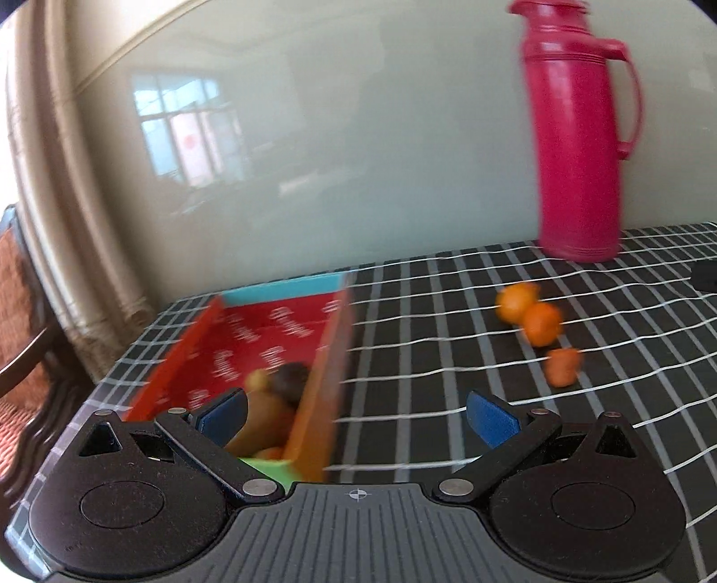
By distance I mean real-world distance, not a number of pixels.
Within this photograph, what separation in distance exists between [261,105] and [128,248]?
419 mm

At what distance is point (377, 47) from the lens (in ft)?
1.221

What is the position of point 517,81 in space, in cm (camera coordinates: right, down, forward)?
(23.3, -33.3, 36.4)

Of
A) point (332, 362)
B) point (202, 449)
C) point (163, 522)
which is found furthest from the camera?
point (332, 362)

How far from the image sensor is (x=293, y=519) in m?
0.051

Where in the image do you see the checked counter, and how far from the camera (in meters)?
[448, 341], 0.317 meters

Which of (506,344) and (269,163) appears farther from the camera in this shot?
(269,163)

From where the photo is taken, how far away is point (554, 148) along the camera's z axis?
337 millimetres

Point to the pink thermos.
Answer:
(578, 148)

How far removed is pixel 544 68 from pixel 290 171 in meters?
0.397

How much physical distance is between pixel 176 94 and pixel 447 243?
0.534m

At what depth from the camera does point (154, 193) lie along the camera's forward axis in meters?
0.524

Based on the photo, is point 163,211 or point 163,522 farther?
point 163,211

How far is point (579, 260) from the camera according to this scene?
0.377 meters

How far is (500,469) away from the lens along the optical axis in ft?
0.212

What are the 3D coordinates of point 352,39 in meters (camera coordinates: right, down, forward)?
(-0.008, -0.391, 0.369)

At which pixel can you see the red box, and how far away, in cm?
(269, 341), 38.4 cm

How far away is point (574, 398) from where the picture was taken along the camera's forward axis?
0.217 meters

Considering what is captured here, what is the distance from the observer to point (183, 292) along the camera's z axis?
0.623 m

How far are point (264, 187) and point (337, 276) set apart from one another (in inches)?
9.73
